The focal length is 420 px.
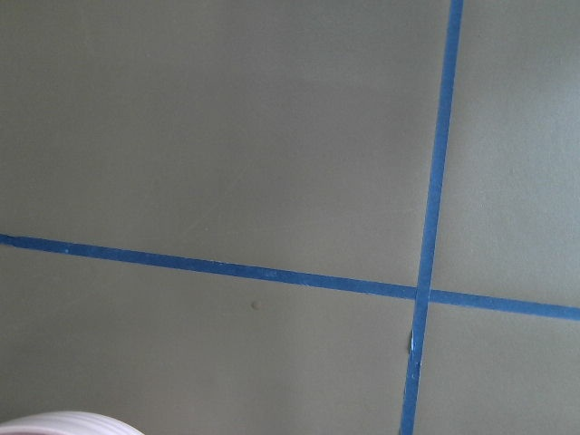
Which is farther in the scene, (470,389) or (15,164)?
(15,164)

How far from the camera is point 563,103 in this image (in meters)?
0.329

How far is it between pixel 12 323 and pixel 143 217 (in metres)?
0.137

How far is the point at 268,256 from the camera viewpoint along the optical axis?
1.095ft

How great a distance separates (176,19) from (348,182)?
195mm

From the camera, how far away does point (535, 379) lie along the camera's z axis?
0.321 m

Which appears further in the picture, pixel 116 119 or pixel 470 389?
pixel 116 119

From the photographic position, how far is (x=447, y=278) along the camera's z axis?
32.7 centimetres

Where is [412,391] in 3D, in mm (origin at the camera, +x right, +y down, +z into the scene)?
(94, 136, 324)

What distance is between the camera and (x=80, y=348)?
1.102 ft

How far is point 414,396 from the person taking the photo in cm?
32.3

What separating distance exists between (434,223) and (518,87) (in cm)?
12.7

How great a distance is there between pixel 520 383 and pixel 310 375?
0.161m

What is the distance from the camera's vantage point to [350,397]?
1.067 feet

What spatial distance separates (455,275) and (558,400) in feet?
0.403

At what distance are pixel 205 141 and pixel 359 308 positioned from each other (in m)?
0.181

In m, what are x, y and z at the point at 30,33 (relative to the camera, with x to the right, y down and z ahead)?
(-0.218, -0.153, 0.349)

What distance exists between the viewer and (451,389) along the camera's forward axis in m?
0.323

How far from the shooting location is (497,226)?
12.86 inches

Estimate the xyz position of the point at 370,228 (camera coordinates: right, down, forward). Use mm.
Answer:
(62, 10, 331)
